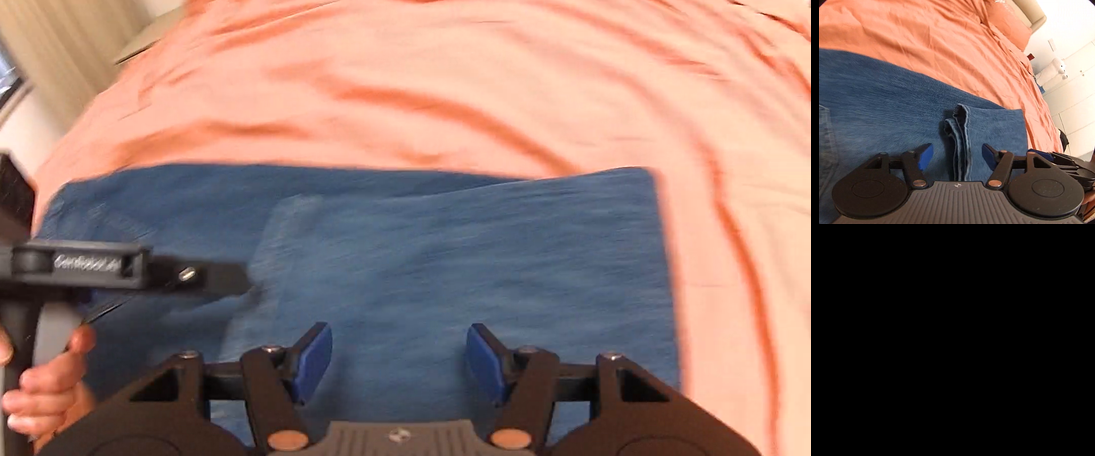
**Answer this for the image: the stacked leg hems at (x=960, y=137) closer to the camera than the white plush toy at (x=1059, y=66)? Write 1 for yes and 0 for no.**
1

**Compared with the orange pillow at (x=1008, y=26), is the orange duvet at (x=940, y=43) closer to the camera? Write 1 for yes and 0 for no.**
1

**Answer this for the image: point (x=1037, y=173) closer to the camera than point (x=893, y=37)? Write 1 for yes and 0 for no.**
1

**Point (x=947, y=127) is how far from the camera? Use a full sentence.**
Relative to the camera, point (x=947, y=127) sits at a depth of 17.9 cm.

